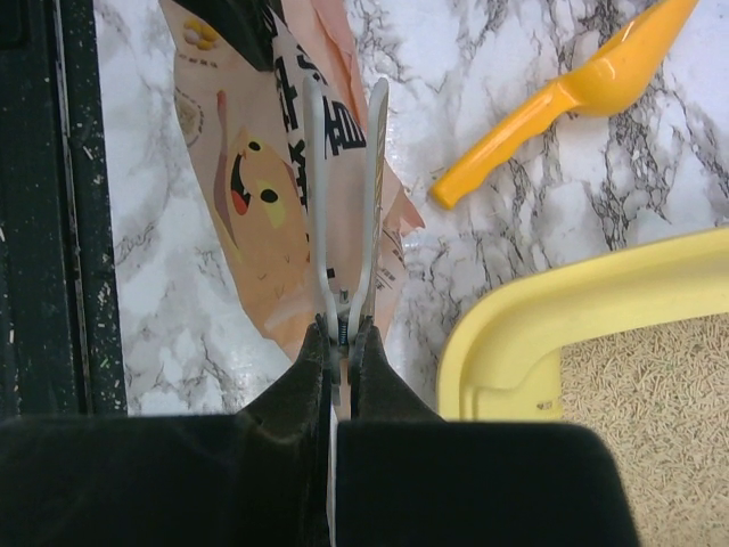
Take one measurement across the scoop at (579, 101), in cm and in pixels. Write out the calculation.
Physical span ≈ 19.3 cm
Opposite edges: (442, 205), (684, 22)
Apparent span = √((684 − 442)² + (205 − 22)²) = 303 px
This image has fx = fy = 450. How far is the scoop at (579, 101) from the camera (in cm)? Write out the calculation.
Distance from the camera = focal length × physical span / apparent span = 450 × 19.3 / 303 = 28.7 cm
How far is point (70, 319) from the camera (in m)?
0.33
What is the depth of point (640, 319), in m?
0.23
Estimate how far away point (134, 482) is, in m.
0.03
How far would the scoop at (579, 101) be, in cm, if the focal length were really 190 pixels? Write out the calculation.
Distance from the camera = focal length × physical span / apparent span = 190 × 19.3 / 303 = 12.1 cm
